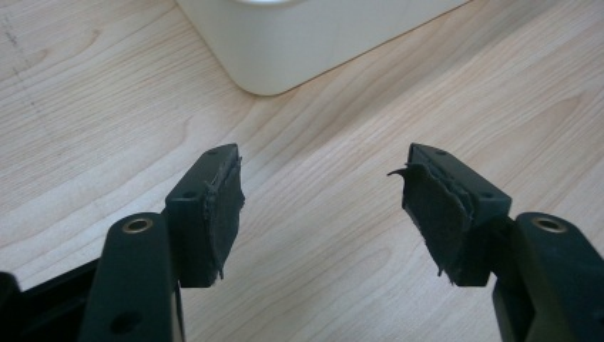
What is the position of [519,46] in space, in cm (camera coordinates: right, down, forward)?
(17.1, -9.9, 24.2)

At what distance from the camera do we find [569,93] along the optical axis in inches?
8.93

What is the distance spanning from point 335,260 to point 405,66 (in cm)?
14.7

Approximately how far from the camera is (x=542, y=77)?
0.23 metres

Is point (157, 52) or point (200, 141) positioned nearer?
point (200, 141)

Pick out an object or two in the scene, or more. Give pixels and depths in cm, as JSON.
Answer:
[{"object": "box", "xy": [298, 34], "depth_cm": 15.6}]

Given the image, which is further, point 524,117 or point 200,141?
point 524,117

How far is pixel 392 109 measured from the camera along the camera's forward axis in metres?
0.21

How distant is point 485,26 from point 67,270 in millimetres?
324

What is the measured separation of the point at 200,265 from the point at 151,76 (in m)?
0.16

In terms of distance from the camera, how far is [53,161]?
0.17 metres

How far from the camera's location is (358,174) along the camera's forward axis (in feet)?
0.61

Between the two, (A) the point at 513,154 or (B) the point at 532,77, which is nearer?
(A) the point at 513,154

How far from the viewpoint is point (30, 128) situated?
17.7 cm

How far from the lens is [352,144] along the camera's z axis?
19.2 centimetres

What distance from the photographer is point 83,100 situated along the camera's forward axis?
0.19 meters

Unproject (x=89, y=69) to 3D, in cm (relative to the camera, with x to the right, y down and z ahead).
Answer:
(-13.6, -6.5, 19.6)

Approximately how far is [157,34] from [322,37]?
120mm
